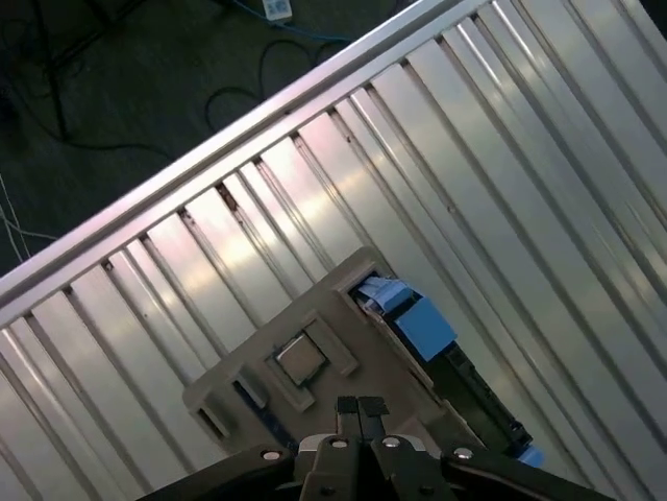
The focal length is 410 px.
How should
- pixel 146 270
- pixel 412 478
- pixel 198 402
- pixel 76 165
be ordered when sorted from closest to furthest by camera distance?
1. pixel 412 478
2. pixel 198 402
3. pixel 146 270
4. pixel 76 165

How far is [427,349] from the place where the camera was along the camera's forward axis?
205 mm

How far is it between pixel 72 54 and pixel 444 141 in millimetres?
1271

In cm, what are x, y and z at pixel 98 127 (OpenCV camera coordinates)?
(-67.9, -37.5, 119.1)

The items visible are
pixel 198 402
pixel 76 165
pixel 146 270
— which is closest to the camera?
pixel 198 402

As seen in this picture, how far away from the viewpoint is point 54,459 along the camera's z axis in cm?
35.1

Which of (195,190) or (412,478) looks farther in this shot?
(195,190)

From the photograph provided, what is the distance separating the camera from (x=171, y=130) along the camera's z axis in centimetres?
119.7

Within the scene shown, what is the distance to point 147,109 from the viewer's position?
1.20 m

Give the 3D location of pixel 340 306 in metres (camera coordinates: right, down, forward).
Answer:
(0.007, 0.043, 0.355)

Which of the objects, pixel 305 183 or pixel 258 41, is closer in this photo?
pixel 305 183

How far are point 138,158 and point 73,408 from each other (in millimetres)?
998

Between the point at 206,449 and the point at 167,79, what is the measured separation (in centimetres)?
114.6

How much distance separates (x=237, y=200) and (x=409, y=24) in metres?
0.22

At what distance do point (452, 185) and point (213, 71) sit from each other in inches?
41.82

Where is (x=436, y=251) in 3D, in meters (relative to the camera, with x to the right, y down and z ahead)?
(0.093, -0.005, 0.369)

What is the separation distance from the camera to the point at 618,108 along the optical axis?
0.38 metres

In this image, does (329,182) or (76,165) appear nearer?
(329,182)

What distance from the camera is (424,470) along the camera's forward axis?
10.1cm

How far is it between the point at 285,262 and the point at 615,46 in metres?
0.36

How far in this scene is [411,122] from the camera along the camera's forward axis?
0.37 meters

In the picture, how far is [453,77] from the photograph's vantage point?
37.4cm

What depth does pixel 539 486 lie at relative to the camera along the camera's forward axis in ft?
0.31
